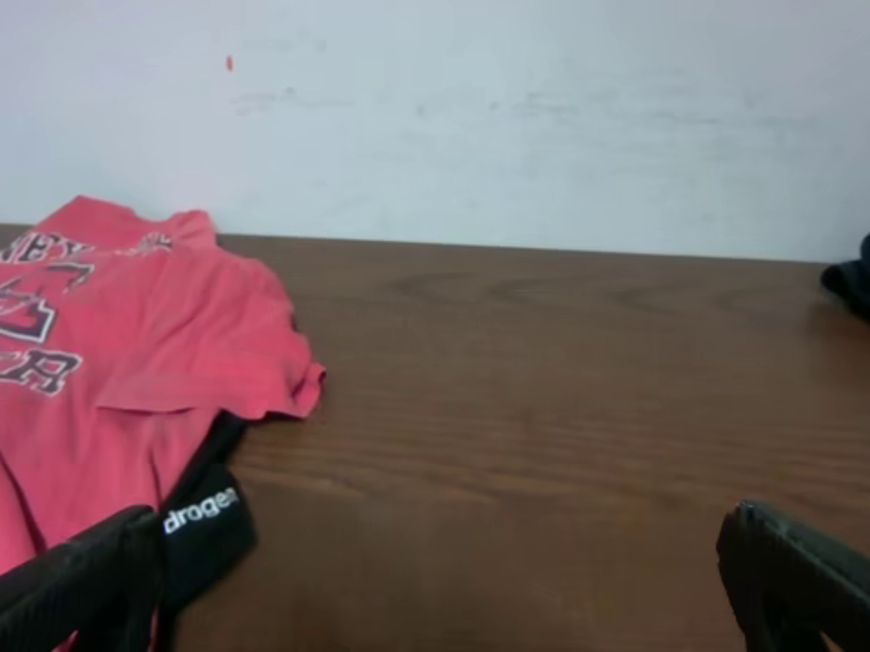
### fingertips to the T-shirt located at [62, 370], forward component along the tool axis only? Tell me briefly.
That'd be 24.5 centimeters.

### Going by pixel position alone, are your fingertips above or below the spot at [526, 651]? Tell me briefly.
In the photo, the fingertips are above the spot at [526, 651].

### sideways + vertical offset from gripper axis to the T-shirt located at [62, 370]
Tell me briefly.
Shift 24.1 centimeters to the left and 11.3 centimeters down.

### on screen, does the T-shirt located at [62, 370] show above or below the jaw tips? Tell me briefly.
In the picture, the T-shirt located at [62, 370] is above the jaw tips.

